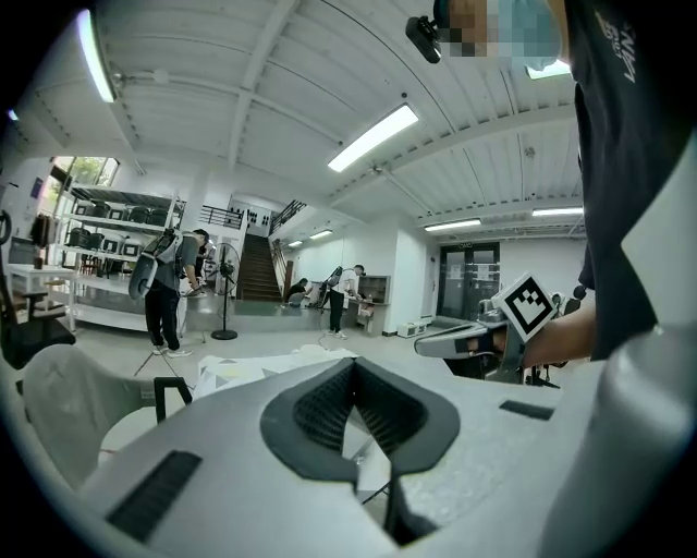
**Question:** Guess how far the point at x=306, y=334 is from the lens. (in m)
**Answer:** 3.020 metres.

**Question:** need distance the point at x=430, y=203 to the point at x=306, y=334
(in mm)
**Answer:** 3701 millimetres.

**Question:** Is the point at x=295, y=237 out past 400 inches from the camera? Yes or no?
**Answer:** No.

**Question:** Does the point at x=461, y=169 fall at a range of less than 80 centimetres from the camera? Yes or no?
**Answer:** No.

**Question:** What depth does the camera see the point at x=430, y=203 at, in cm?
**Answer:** 313.8 centimetres.

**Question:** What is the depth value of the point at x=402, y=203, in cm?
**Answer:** 331.0 centimetres.

